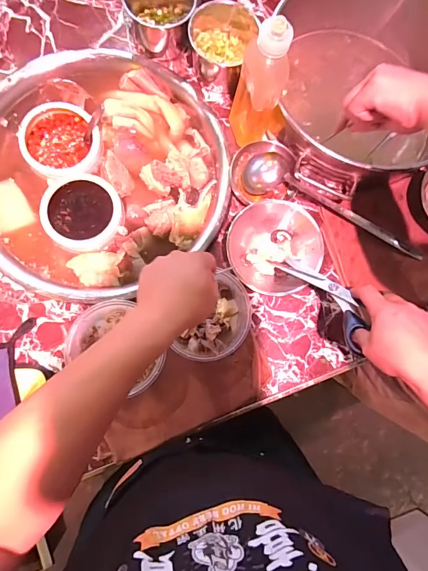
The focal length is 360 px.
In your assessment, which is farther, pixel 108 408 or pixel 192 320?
pixel 192 320

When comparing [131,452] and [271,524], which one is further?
[131,452]

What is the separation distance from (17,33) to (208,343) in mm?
638

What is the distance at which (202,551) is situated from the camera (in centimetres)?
26.6

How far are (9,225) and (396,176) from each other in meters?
0.675

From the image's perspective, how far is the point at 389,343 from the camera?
40.1cm

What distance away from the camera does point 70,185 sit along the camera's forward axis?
1.976ft

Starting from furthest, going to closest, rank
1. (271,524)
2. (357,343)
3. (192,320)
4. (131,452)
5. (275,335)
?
(275,335) → (131,452) → (357,343) → (192,320) → (271,524)

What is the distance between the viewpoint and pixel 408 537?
124.4cm

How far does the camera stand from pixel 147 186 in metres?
0.628

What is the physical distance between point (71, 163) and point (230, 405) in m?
0.486

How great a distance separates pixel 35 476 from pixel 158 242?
40.3cm

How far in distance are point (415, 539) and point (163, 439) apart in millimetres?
1204

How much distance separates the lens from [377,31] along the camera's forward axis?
0.700 m

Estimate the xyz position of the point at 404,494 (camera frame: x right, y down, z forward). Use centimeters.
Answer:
(75.2, 82.5, 142.6)

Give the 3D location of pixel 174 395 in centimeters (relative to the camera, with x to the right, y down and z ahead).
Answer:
(-6.2, 17.1, 56.1)

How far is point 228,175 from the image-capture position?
0.611 metres

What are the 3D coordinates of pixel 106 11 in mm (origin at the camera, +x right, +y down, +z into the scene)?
(-196, -498, 655)

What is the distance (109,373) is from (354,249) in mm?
465

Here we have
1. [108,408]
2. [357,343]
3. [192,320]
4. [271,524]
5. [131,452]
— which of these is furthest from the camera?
[131,452]

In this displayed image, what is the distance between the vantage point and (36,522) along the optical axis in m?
0.294

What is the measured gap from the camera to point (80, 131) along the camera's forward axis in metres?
0.623

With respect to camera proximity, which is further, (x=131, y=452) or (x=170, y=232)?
(x=170, y=232)
